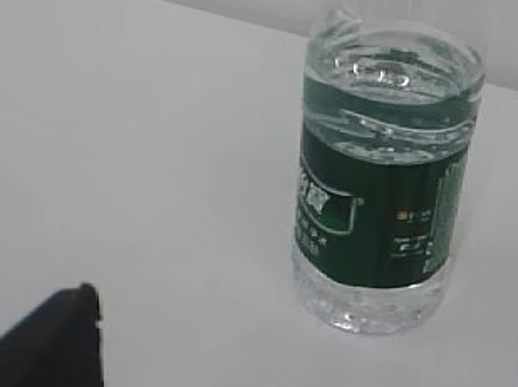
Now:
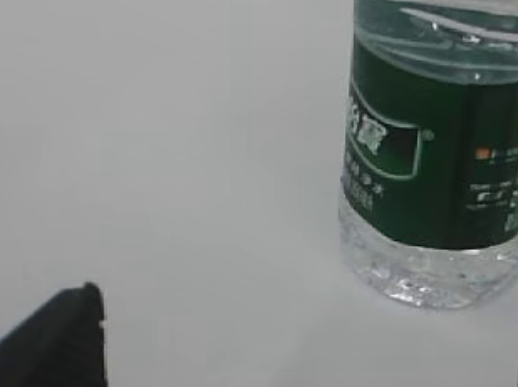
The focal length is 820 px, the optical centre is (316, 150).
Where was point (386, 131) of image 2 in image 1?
[328, 197]
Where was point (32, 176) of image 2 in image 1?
[28, 223]
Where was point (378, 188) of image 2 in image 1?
[322, 240]
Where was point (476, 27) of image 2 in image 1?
[395, 123]
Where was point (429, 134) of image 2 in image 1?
[361, 201]
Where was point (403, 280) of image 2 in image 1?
[343, 312]
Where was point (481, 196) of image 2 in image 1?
[403, 247]
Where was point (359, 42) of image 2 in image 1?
[307, 127]
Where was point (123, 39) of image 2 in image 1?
[100, 91]
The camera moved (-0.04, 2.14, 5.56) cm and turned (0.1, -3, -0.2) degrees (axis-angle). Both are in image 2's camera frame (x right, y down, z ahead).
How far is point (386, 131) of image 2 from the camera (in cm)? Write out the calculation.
In image 1: (328, 197)
Lens distortion: small
Corrected for the turn = (328, 197) rotated by (-0.1, 3, 0.2) degrees = (371, 199)
Parallax in y = 199 - 131 = 68 px
Pixels from centre = 199 - 150 = 49 px
Depth = (focal length × move down - pixels from centre × move ahead) / parallax = (820 × 2.14 - 49 × 5.56) / 68 = (1754.8 - 272.44) / 68 = 1482.36 / 68 = 21.8 cm
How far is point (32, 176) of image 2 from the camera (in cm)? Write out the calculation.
In image 1: (28, 223)
Lens distortion: small
Corrected for the turn = (28, 223) rotated by (-0.1, 3, 0.2) degrees = (75, 222)
Parallax in y = 222 - 176 = 46 px
Pixels from centre = 222 - 150 = 72 px
Depth = (focal length × move down - pixels from centre × move ahead) / parallax = (820 × 2.14 - 72 × 5.56) / 46 = (1754.8 - 400.32) / 46 = 1354.48 / 46 = 29.4 cm
